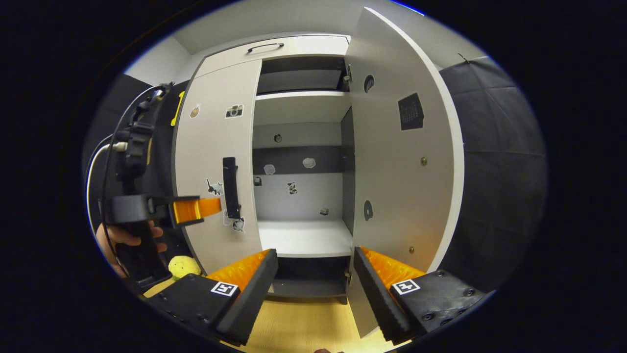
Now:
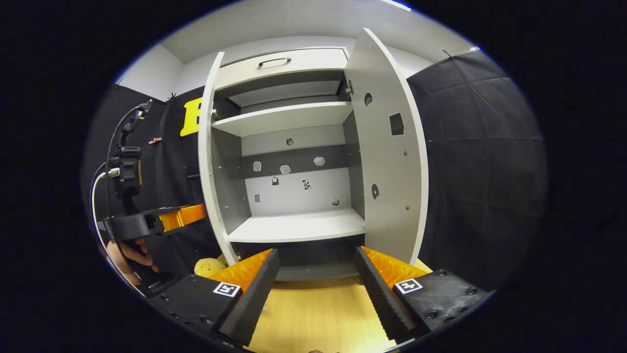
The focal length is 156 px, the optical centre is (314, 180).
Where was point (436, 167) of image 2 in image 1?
hidden
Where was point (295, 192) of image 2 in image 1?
[278, 196]
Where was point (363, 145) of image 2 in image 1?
[359, 145]
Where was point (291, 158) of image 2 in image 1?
[278, 156]
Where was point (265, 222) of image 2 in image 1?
hidden
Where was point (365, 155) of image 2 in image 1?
[361, 159]
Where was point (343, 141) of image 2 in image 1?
[338, 142]
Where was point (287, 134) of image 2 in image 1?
[276, 129]
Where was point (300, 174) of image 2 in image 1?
[286, 176]
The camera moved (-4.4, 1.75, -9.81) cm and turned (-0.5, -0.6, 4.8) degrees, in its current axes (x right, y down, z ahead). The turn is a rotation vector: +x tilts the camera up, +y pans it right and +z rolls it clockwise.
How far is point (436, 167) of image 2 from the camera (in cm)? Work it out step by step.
Match in image 1: hidden, so can't triangulate
Depth ≈ 83.3 cm
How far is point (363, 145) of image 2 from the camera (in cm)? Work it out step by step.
Match in image 1: (359, 145)
Lens distortion: too large to triangulate
Depth ≈ 40.7 cm
